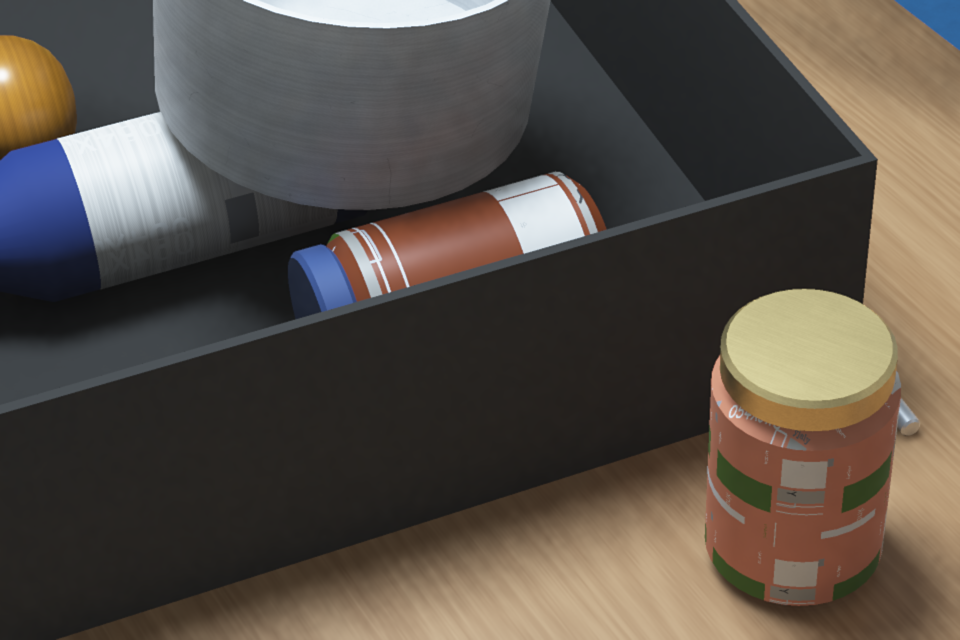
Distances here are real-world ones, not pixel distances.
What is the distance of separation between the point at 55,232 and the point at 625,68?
29.6cm

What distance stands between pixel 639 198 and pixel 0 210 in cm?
29.0

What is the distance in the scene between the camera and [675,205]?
1.042 metres

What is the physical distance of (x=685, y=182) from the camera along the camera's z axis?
105.4 cm

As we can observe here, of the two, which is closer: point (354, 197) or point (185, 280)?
point (354, 197)

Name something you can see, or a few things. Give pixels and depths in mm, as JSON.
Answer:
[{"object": "jar", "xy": [801, 446], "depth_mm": 802}]

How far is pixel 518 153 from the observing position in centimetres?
107.5

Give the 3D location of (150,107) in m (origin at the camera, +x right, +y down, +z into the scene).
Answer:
(-0.161, -0.104, 1.113)

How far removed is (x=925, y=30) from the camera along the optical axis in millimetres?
1143

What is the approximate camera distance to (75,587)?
852 mm

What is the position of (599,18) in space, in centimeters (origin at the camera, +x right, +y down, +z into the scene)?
(5.8, -14.7, 110.8)

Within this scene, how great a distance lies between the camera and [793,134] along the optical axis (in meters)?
0.930

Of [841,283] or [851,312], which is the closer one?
[851,312]

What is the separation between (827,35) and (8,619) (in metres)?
0.524

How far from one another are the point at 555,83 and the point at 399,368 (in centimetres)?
30.9

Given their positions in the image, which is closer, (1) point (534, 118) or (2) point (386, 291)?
(2) point (386, 291)

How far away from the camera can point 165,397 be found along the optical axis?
810 millimetres

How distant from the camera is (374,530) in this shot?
0.896 metres
